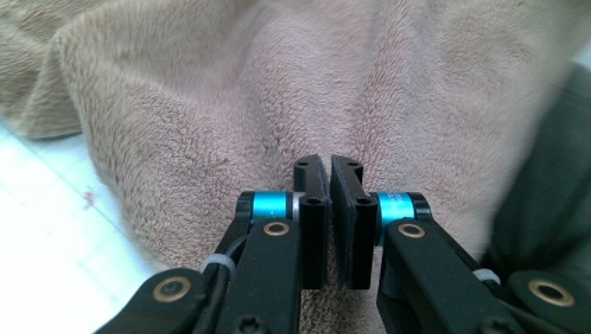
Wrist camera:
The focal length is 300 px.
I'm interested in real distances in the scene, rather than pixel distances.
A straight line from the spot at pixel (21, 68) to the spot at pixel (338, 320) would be 202 mm long.
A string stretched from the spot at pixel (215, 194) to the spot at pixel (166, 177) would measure 20 mm.
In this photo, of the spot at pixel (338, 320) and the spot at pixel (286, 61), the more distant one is the spot at pixel (286, 61).
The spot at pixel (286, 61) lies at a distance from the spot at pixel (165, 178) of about 84 mm.
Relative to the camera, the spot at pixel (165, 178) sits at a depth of 116 mm.
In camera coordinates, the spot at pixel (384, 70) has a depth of 159 mm.
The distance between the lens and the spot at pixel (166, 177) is 117 mm.
